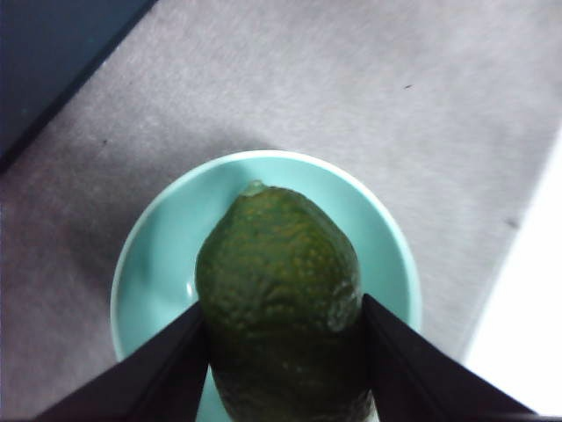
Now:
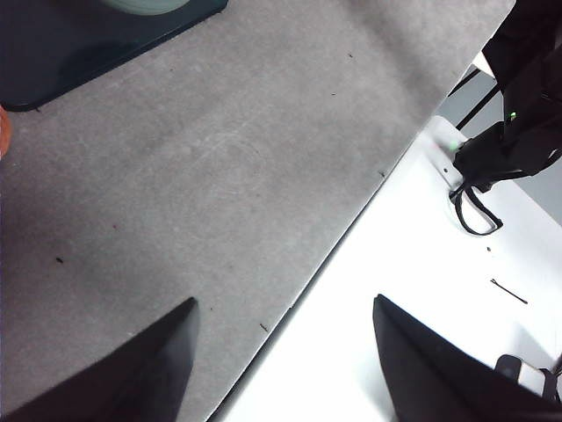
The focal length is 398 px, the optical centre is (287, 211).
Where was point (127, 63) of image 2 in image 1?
[25, 156]
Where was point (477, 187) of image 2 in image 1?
out of view
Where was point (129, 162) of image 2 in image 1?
[61, 355]
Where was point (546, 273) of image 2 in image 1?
out of view
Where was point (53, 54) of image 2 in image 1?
out of view
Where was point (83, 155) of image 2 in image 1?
out of view
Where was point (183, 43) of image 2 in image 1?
[119, 76]
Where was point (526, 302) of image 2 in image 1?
out of view
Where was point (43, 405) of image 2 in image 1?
on the gripper
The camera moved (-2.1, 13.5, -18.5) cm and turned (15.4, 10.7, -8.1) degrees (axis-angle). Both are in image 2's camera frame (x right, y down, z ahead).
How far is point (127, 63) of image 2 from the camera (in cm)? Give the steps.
In image 1: (25, 156)
Lens distortion: small
Without the rotation = (25, 156) rotated by (-15.4, -10.7, 8.1) degrees = (-88, 216)
Disparity in x = -88 - 127 = -215 px
Pixels from centre = -88 - 287 = -375 px
Depth = (focal length × move right - pixels from centre × move ahead) / disparity = (398 × (-2.1) - (-375) × (-18.5)) / (-215) = (-835.8 - 6937.5) / (-215) = -7773.3 / (-215) = 36.2 cm
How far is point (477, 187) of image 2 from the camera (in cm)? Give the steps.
In image 1: out of view, so can't triangulate
Depth ≈ 49.8 cm
